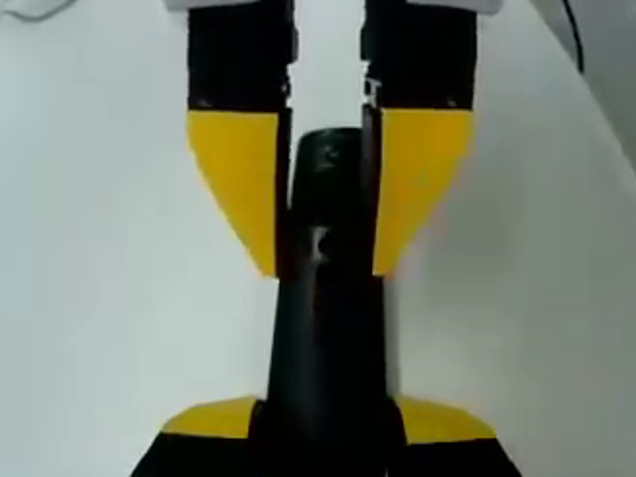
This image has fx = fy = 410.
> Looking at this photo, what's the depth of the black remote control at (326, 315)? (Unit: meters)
0.135 m
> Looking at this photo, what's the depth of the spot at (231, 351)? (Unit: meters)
0.145 m
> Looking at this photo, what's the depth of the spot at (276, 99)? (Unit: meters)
0.081 m
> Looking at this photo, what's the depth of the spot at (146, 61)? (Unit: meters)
0.280 m
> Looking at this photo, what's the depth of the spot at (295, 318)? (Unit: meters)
0.137 m
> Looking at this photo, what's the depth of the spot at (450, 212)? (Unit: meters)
0.171 m
